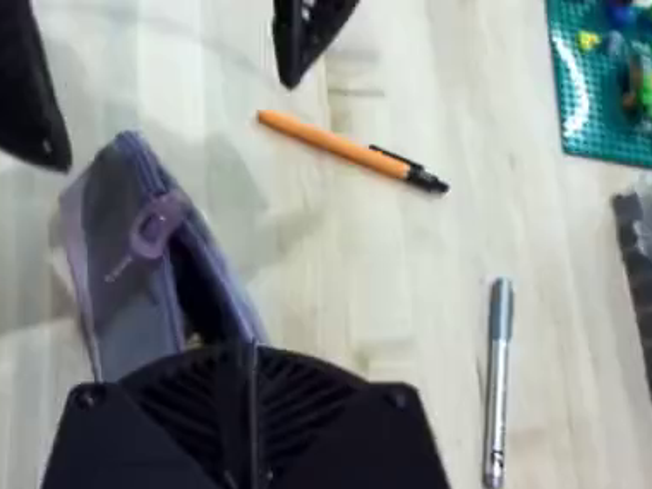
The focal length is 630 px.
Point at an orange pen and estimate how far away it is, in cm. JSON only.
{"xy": [374, 156], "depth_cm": 44.3}
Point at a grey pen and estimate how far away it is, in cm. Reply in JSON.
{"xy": [500, 326], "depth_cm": 43.0}
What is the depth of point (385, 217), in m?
0.44
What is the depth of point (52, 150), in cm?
21.2
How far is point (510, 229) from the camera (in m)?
0.46
